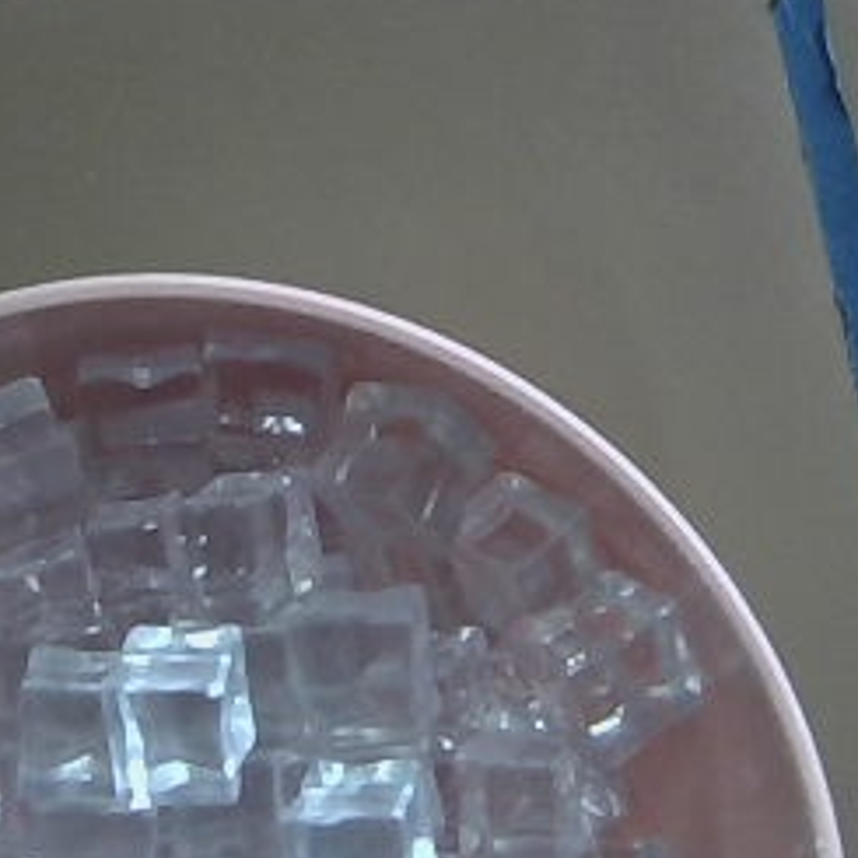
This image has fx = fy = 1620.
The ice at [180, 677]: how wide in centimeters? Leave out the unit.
2.4
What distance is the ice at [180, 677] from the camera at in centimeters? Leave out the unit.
28.7
